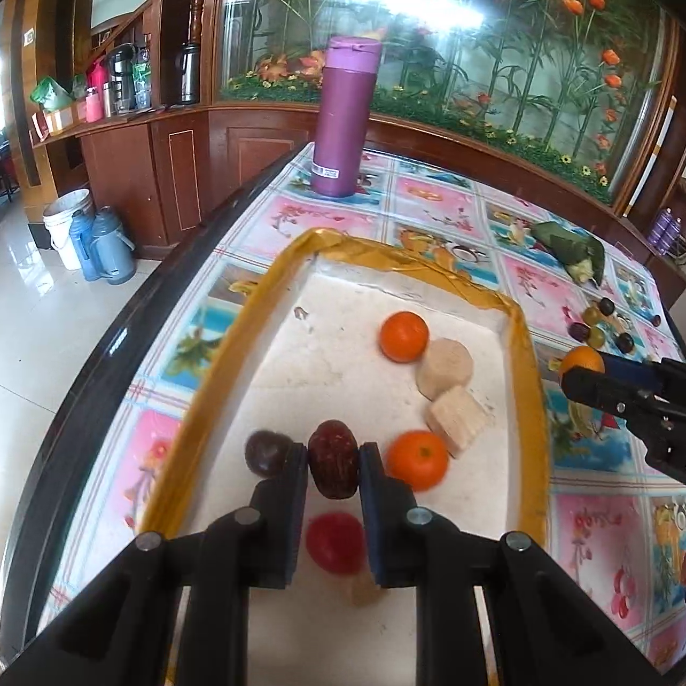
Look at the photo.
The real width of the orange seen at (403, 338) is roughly 33 mm.
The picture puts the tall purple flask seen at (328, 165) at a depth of 351 mm.
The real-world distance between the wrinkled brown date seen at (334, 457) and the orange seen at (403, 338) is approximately 118 mm.
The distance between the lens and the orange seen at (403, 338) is 211 mm.
